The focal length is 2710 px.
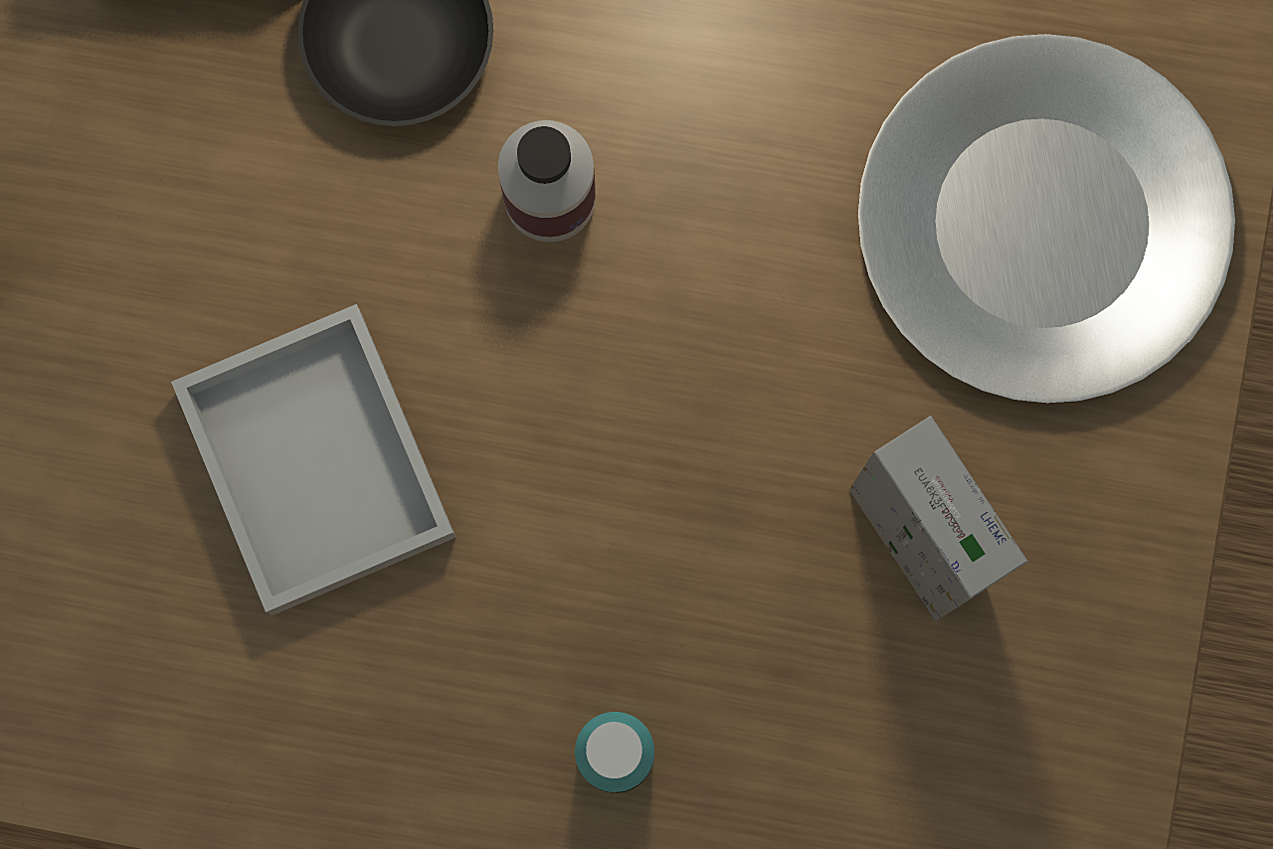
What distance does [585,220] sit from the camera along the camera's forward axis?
1.616m

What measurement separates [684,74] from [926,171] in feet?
0.517

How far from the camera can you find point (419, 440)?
1611 millimetres

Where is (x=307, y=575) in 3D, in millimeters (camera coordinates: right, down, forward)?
(-193, 89, 1597)

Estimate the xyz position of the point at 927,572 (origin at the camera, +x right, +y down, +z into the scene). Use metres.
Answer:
(0.162, 0.082, 1.512)

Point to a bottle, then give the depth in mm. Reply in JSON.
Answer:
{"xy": [547, 180], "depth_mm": 1524}

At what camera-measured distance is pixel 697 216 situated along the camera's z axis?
5.349 feet

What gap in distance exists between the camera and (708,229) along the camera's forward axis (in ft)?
5.346

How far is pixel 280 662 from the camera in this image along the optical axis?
1593 mm

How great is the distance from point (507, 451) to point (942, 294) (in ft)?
0.902

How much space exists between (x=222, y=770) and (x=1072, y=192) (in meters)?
0.610

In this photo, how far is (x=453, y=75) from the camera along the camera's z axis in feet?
5.364

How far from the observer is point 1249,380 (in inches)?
90.77

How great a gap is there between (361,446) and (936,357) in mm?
344

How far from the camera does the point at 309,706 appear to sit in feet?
5.213
